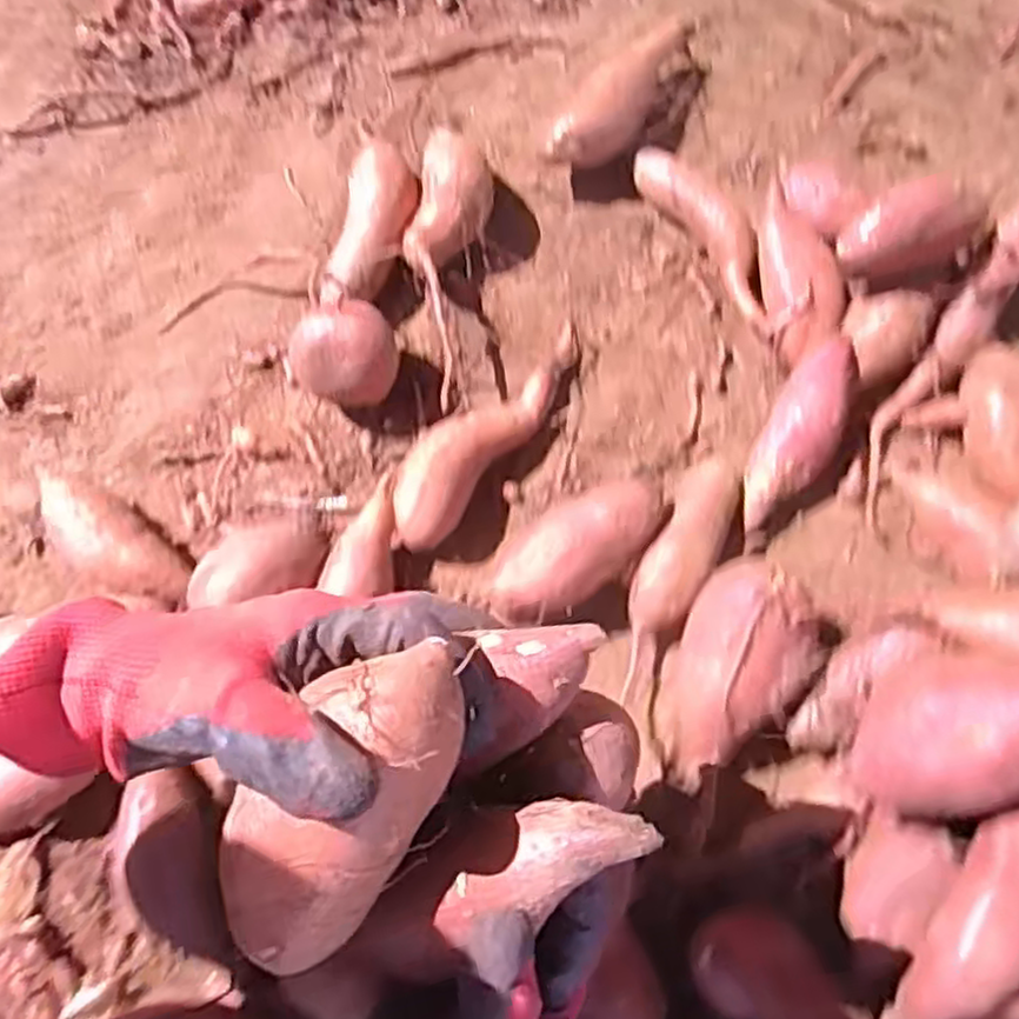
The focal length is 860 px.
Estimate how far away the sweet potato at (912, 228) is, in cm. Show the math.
Opposite edges: (836, 247), (989, 208)
Actual size ≈ 10.7 cm
Apparent size = sqrt((989 - 836)^2 + (247 - 208)^2) = 158 px
Depth = focal length * actual size / apparent size = 860 * 10.7 / 158 = 58.2 cm
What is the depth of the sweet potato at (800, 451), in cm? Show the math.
Opposite edges: (843, 336), (746, 544)
Actual size ≈ 15.6 cm
Apparent size = sqrt((843 - 746)^2 + (544 - 336)^2) = 230 px
Depth = focal length * actual size / apparent size = 860 * 15.6 / 230 = 58.3 cm
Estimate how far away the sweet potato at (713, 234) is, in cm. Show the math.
Opposite edges: (633, 172), (769, 334)
Actual size ≈ 15.6 cm
Apparent size = sqrt((769 - 633)^2 + (334 - 172)^2) = 212 px
Depth = focal length * actual size / apparent size = 860 * 15.6 / 212 = 63.3 cm
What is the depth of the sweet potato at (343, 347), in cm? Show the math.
Opposite edges: (286, 355), (399, 355)
Actual size ≈ 7.8 cm
Apparent size = 399 - 286 = 113 px
Depth = focal length * actual size / apparent size = 860 * 7.8 / 113 = 59.4 cm
